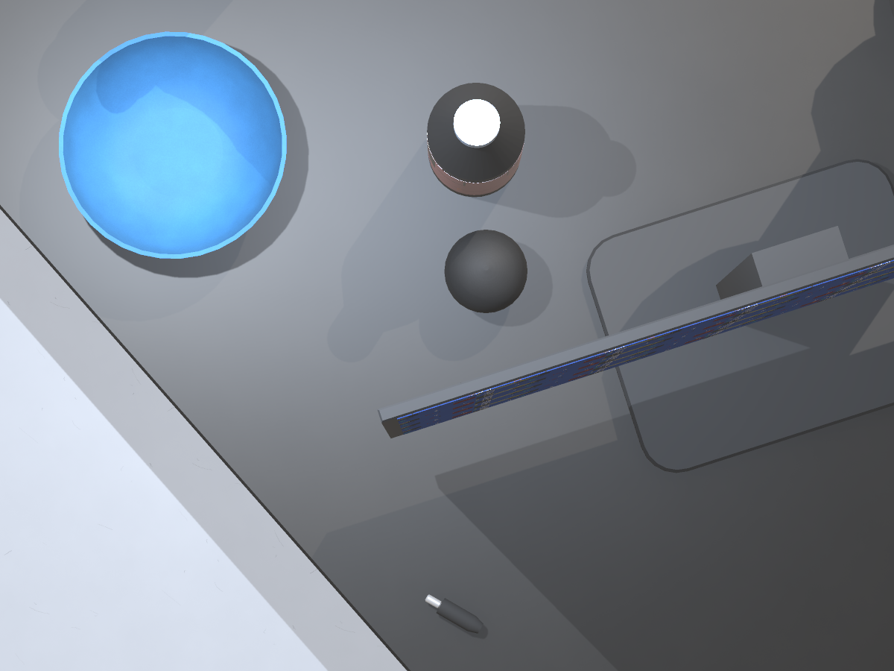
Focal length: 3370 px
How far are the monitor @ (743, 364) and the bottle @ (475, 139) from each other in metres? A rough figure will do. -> 0.3 m
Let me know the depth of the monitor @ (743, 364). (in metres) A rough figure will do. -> 2.3 m
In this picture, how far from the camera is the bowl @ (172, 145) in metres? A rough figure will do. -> 2.3 m
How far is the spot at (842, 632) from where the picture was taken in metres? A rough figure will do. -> 2.3 m
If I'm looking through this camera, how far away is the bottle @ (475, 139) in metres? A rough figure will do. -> 2.2 m
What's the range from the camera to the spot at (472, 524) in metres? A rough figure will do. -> 2.3 m
